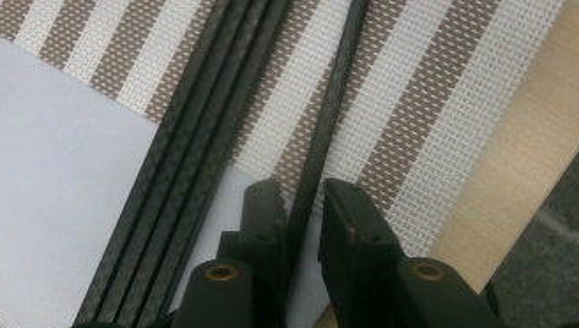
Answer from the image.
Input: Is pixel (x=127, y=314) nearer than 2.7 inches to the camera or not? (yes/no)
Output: No
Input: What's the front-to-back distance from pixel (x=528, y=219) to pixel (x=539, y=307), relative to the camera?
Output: 21.6 inches
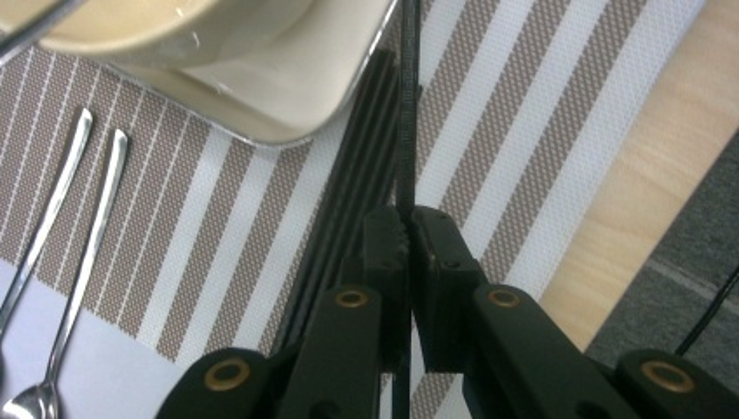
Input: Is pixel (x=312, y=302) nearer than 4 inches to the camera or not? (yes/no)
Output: No
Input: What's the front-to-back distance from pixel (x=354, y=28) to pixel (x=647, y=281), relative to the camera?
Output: 21.8 inches
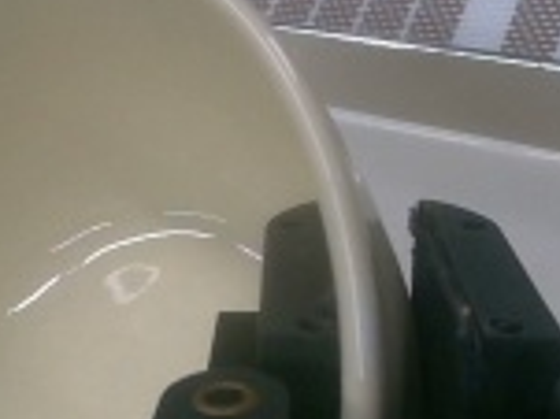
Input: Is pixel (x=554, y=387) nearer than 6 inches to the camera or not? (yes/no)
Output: Yes
